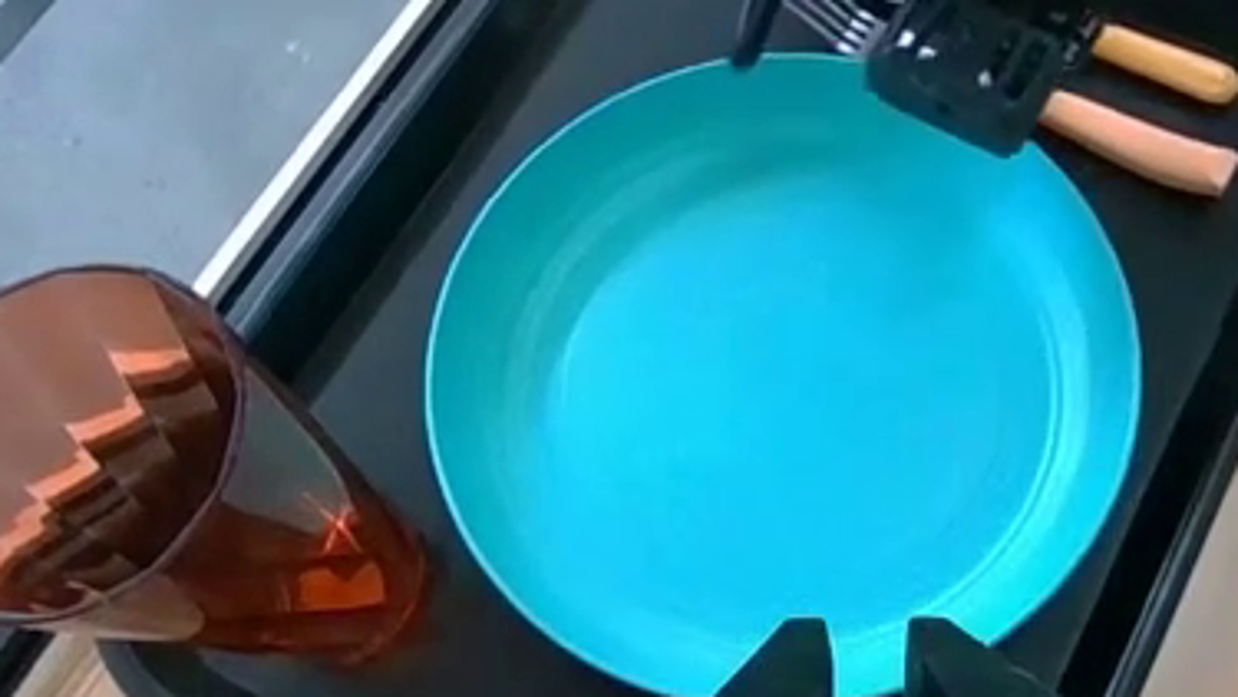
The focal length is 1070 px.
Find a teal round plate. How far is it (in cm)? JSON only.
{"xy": [784, 345], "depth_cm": 41.4}
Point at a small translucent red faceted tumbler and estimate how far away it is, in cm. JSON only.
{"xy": [117, 490], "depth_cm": 30.1}
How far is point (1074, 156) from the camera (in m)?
0.441
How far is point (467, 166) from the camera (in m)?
0.451
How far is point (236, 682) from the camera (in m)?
0.384
